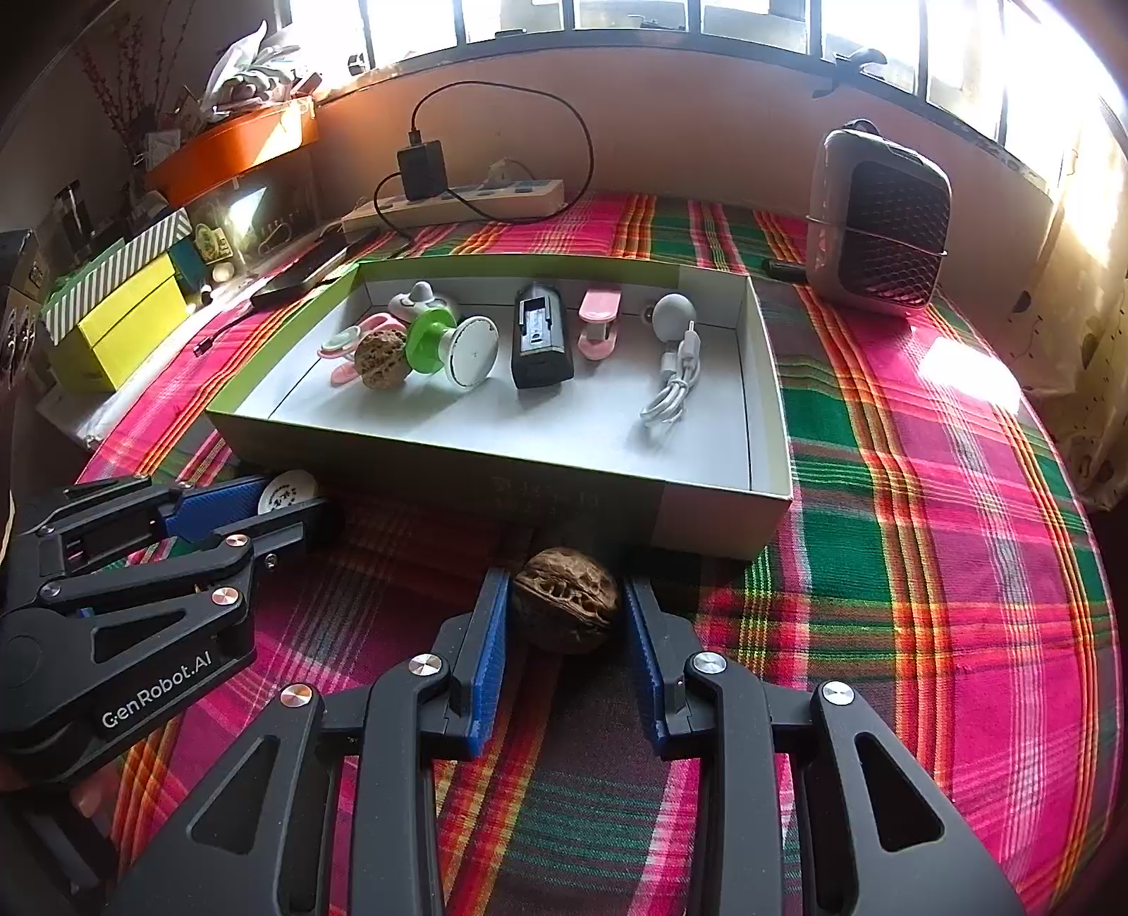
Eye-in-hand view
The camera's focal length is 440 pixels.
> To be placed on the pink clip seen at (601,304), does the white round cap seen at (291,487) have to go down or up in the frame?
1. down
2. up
2. up
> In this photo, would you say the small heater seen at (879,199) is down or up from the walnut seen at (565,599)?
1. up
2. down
1. up
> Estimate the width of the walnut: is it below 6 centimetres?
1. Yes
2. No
1. Yes
